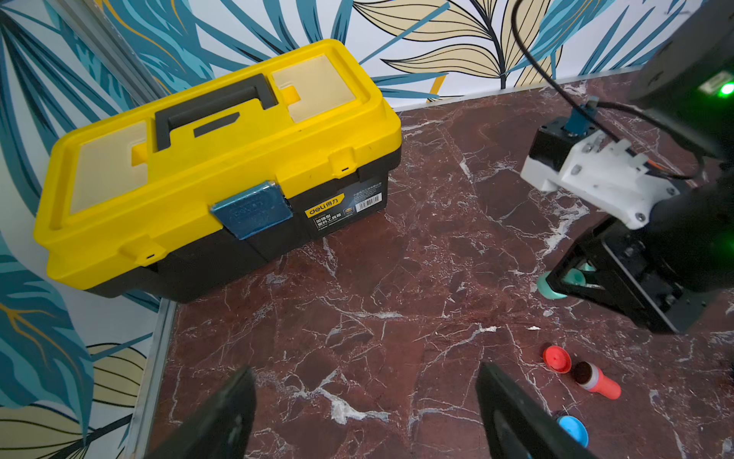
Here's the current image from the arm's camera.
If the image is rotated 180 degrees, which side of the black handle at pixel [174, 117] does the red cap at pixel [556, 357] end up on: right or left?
left
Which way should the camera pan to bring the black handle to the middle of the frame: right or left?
left
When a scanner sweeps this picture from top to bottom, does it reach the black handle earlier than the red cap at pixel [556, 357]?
yes
